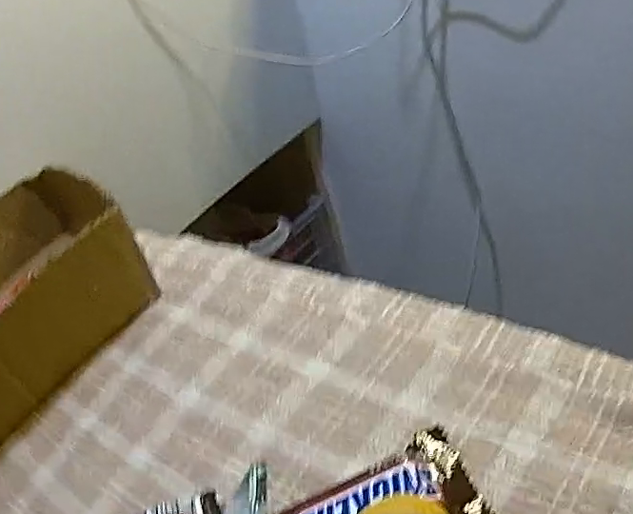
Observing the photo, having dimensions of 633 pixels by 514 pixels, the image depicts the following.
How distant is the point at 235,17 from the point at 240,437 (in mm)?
548

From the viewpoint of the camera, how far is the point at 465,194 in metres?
0.722

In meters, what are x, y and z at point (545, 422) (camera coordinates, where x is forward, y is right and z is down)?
(0.204, 0.087, 0.062)

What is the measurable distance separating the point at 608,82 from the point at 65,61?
0.522 meters

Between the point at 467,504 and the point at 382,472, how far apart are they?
31mm

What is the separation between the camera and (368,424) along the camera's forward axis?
0.748 feet

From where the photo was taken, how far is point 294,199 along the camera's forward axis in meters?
0.866

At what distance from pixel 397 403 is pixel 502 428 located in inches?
1.78

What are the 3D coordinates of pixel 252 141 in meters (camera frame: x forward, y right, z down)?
(0.724, -0.082, -0.145)

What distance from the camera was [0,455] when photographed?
279mm

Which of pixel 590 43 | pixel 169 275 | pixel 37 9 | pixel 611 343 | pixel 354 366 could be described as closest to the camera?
pixel 354 366

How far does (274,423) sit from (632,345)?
0.604 metres

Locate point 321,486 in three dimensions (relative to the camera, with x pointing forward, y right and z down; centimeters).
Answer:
(21.1, 0.0, 8.6)

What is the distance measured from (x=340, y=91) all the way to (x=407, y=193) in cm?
16.7

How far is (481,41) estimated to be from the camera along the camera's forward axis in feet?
1.930

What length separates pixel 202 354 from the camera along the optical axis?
0.952ft

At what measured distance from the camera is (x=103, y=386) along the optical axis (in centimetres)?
29.4

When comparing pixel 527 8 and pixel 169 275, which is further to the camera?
pixel 527 8

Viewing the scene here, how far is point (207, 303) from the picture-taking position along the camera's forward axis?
321mm

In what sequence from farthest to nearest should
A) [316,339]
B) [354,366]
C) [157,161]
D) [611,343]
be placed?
[611,343]
[157,161]
[316,339]
[354,366]

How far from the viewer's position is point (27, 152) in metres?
0.497

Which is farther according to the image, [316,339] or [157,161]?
[157,161]
